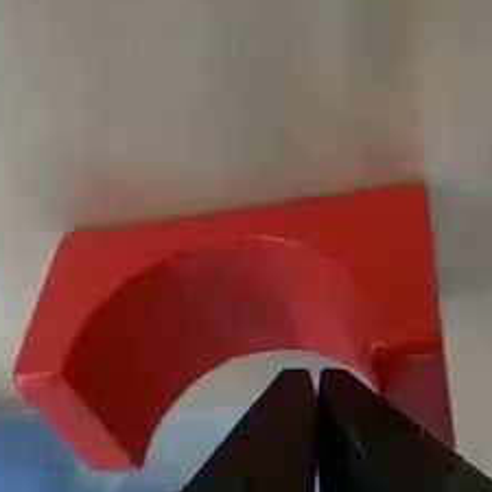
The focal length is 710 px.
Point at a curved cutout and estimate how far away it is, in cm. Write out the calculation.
Location: (204, 298)
Edge pixels: (74, 392), (347, 281)
Size in pixels = √((347 - 74)² + (392 - 281)²) = 295 px
Real size ≈ 4.4 cm
Distance = focal length · real size / size in pixels = 710 · 4.4 / 295 = 10.6 cm
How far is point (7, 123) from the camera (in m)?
0.104
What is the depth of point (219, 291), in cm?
11.7
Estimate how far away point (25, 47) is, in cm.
9.4
